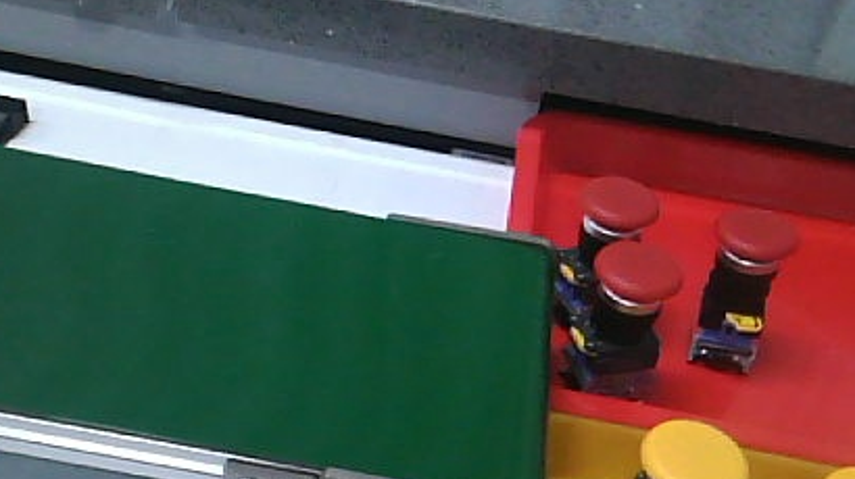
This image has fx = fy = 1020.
width of the round red mushroom-head button @ [764, 236] in scene (millimeters) = 36
the round red mushroom-head button @ [764, 236] depth estimate (millimeters) = 467
